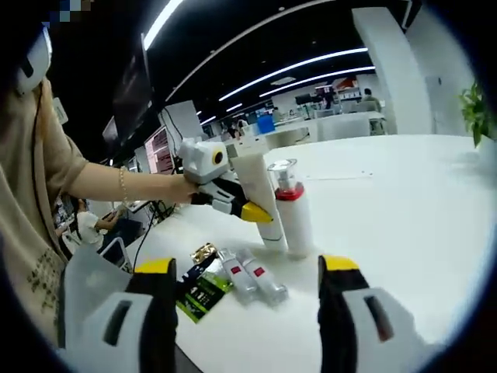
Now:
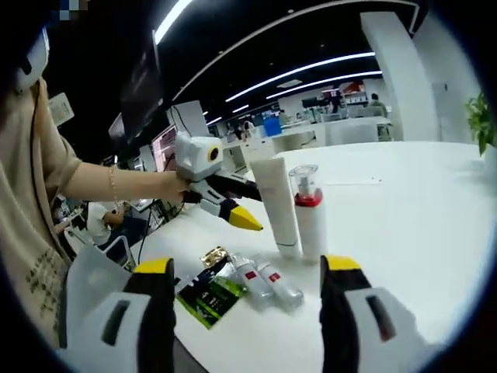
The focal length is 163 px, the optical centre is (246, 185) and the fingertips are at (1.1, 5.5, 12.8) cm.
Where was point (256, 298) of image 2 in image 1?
[241, 292]
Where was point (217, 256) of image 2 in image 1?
[206, 253]
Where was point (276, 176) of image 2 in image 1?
[255, 171]
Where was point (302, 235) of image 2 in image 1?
[286, 229]
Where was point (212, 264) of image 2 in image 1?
[201, 260]
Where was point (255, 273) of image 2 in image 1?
[240, 267]
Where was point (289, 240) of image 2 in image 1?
[274, 235]
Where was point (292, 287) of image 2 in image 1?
[276, 281]
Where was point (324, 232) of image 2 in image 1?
[308, 226]
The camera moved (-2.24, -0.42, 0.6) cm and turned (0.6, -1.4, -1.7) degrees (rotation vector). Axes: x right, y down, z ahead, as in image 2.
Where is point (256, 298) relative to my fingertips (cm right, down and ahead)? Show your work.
Same point in image 1: (241, 292)
Lens distortion: too large to triangulate
Estimated depth ≈ 19.1 cm
Right of the camera ≈ 1.4 cm
Down from the camera ≈ 15.9 cm
From the fingertips = (right, down, depth) - fingertips = (1.4, 15.9, 19.1) - (1.1, 5.5, 12.8) = (0.3, 10.4, 6.3) cm
Would the fingertips close on that exact spot? no
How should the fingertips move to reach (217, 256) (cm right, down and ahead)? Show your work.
Same point in image 1: (206, 253)
Lens distortion: small
With the camera's turn undone = (206, 253) rotated by (-0.6, 1.4, 1.7) degrees = (208, 253)
Shift in x = 208 - 217 = -9 px, too small to triangulate
Estimated depth ≈ 33.0 cm
Right of the camera ≈ -6.4 cm
Down from the camera ≈ 15.6 cm
From the fingertips = (right, down, depth) - fingertips = (-6.4, 15.6, 33.0) - (1.1, 5.5, 12.8) = (-7.5, 10.1, 20.2) cm
Would the fingertips close on that exact spot? no
